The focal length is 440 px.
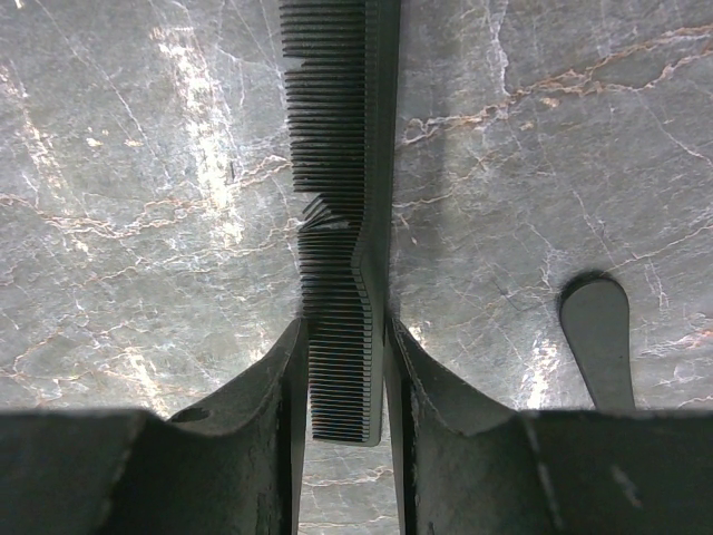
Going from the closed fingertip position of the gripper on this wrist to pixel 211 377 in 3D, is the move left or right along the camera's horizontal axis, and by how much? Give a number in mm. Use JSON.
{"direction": "left", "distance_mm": 53}

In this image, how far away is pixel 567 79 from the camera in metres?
0.106

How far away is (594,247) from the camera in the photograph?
132mm

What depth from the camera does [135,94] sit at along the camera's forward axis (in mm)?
109

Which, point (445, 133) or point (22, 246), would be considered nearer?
point (445, 133)

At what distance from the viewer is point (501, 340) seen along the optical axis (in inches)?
6.06

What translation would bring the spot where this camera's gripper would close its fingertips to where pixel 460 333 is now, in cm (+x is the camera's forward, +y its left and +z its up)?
(0.4, -3.9, -0.2)

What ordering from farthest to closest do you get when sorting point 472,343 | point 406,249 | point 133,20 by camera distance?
point 472,343, point 406,249, point 133,20

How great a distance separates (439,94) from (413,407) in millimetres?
75

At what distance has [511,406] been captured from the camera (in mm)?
173

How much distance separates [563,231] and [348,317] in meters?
0.072

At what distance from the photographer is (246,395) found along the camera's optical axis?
0.085m

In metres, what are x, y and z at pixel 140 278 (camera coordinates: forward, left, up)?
(0.141, 0.069, -0.003)

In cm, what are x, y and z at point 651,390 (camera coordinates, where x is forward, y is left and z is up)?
(16.8, -11.5, -4.7)

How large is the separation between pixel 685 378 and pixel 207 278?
179 millimetres

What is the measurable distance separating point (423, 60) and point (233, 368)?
0.123 meters

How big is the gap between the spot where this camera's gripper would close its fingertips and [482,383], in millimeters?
59

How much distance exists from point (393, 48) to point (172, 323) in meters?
0.113

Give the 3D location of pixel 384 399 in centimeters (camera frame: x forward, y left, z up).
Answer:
(17.4, -1.2, -5.2)

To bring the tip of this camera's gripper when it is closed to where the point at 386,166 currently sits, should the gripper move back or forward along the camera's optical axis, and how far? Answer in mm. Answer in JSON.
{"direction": "back", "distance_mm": 31}

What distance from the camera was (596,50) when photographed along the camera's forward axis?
0.335 feet

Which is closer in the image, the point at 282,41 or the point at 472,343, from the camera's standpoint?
the point at 282,41

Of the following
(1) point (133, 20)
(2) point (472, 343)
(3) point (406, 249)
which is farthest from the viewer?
(2) point (472, 343)

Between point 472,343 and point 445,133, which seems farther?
point 472,343

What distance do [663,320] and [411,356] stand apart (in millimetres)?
100

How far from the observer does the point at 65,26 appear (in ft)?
0.331

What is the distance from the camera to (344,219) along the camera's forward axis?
0.127 m
